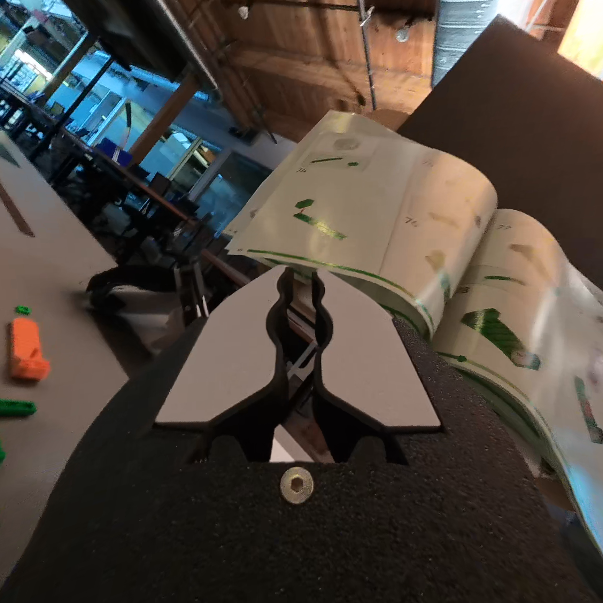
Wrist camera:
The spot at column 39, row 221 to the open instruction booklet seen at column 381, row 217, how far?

64.8 centimetres.

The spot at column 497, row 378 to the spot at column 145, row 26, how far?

583.1 centimetres.

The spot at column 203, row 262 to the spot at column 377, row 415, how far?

390.4 centimetres.

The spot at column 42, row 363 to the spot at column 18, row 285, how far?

13.2 centimetres.

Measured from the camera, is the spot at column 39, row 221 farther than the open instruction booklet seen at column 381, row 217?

Yes.

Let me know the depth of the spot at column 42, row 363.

19.3 centimetres.

